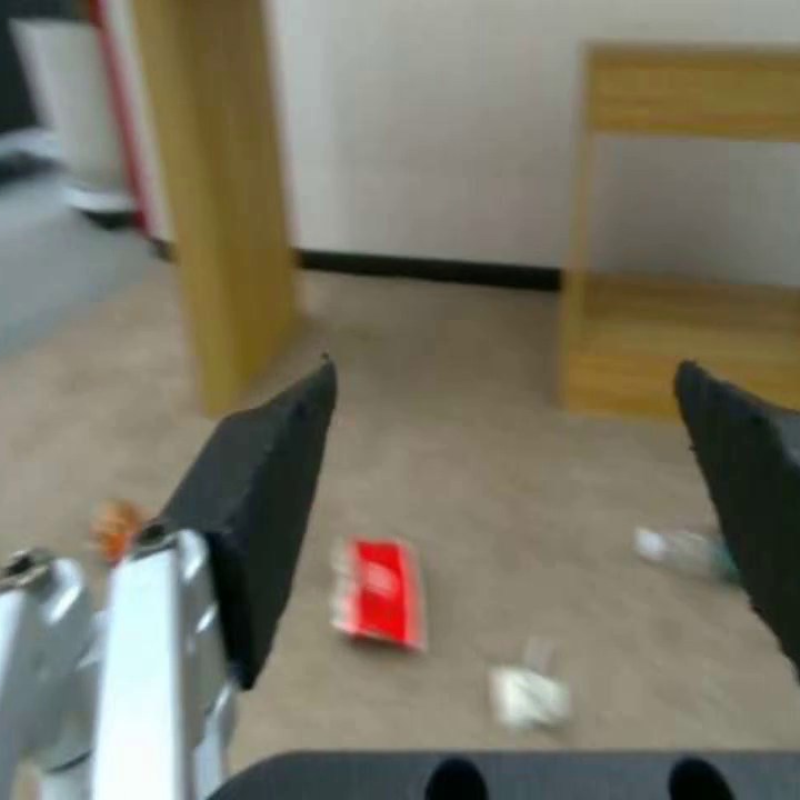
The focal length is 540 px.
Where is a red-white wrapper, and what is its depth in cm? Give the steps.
Pixel: (380, 580)
Edge pixels: (378, 541), (378, 640)
Span in pixels = 640 − 541 = 99 px
Physical span ≈ 12.0 cm
Distance = focal length × physical span / span in pixels = 540 × 12.0 / 99 = 65.5 cm
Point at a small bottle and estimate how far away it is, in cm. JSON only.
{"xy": [683, 548], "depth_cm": 73.3}
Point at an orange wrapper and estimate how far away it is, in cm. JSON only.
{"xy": [117, 522], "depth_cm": 75.3}
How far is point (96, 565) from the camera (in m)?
0.76
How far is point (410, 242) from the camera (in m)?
1.48
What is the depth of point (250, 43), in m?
1.03
